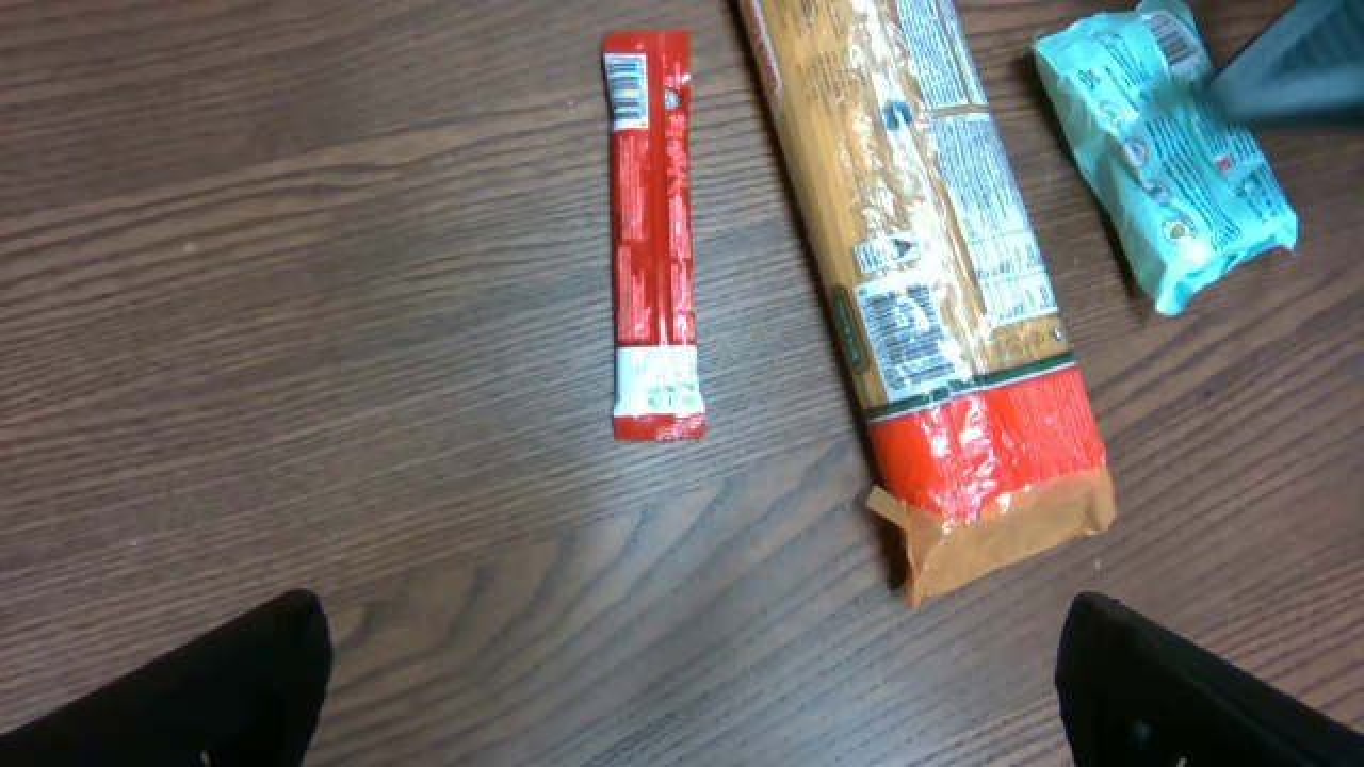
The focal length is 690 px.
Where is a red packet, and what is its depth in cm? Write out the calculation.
Location: (661, 408)
Edges: (615, 236), (690, 234)
Span in the image = √((690 - 615)² + (236 - 234)²) = 75 px
Actual span ≈ 2.8 cm
Depth = focal length · actual span / span in the image = 690 · 2.8 / 75 = 25.8 cm
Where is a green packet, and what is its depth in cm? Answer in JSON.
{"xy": [1177, 171], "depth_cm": 27.1}
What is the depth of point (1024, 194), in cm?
29.1
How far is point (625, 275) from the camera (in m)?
0.25
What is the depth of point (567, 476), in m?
0.25
